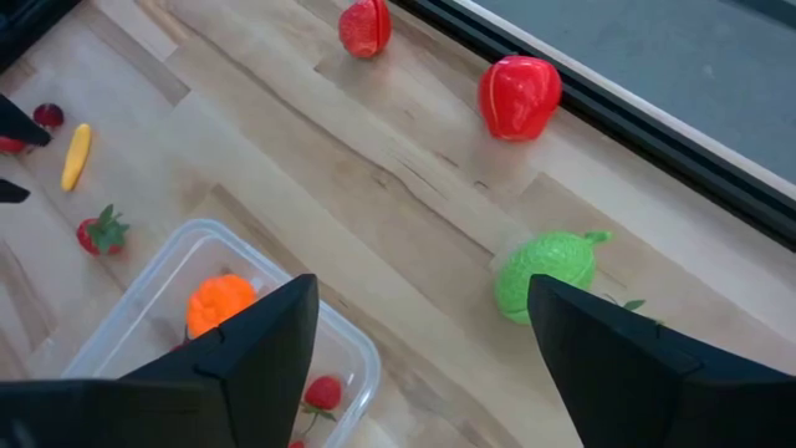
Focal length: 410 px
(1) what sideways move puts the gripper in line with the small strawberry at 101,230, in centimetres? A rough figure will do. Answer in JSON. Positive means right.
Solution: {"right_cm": -26}
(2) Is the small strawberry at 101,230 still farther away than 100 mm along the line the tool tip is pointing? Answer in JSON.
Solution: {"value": true}
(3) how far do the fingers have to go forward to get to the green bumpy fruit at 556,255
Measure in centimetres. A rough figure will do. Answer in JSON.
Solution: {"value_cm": 14}
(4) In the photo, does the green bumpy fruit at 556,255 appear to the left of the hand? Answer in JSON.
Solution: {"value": false}
